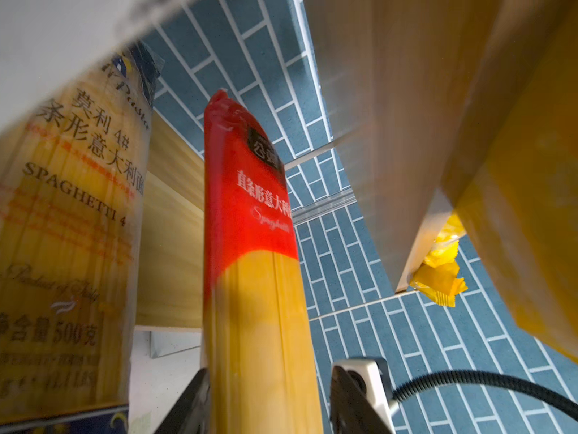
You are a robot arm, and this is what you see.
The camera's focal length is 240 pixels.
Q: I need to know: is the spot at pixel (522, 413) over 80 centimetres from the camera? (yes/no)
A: No.
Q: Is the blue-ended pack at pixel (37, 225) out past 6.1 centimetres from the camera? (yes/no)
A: Yes.
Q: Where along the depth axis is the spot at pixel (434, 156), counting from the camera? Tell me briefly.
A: It's about 7.4 centimetres away.
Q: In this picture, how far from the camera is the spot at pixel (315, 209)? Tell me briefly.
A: 74.3 centimetres from the camera.
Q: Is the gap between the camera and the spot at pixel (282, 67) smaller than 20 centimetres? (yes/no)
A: No.
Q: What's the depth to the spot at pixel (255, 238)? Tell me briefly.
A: 11.4 centimetres.
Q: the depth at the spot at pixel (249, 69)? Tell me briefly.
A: It's about 37.6 centimetres away.
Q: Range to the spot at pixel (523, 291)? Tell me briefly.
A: Maybe 6.8 centimetres.
